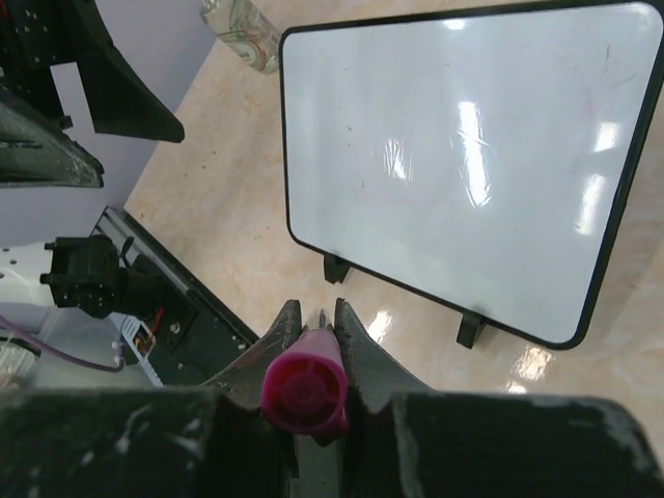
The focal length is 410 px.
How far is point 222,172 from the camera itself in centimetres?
61.1

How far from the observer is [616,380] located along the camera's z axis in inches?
10.78

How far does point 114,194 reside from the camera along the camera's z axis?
800mm

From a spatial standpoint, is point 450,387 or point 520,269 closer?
point 520,269

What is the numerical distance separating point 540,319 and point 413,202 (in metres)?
0.12

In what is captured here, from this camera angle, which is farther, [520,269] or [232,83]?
[232,83]

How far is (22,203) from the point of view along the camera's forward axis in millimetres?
701

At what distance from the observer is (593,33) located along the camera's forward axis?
0.21 meters

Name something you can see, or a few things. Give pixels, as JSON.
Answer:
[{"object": "pink-ended marker", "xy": [304, 393]}]

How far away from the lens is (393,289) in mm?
390

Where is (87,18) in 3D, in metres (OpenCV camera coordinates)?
(-0.169, -0.162, 0.278)

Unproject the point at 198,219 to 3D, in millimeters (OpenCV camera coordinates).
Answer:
(-200, -50, 610)

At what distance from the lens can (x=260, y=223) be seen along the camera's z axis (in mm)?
528

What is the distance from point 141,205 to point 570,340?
27.23 inches

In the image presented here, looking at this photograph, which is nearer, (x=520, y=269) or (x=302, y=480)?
(x=302, y=480)

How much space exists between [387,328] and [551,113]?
0.22 meters

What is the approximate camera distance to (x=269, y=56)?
591 mm

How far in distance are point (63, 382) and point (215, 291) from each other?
37.4 centimetres
